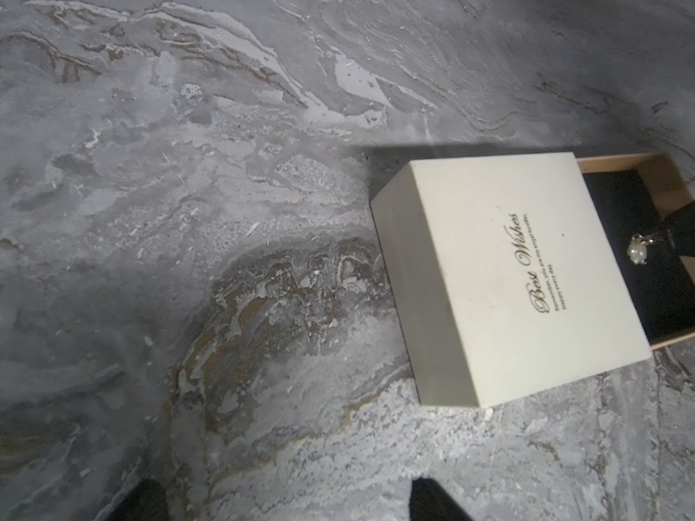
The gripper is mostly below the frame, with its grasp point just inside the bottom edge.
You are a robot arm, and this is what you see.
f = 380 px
Operator: State the distance between the gripper fingertips and the sleeve at [498, 272].
Robot: ~114mm
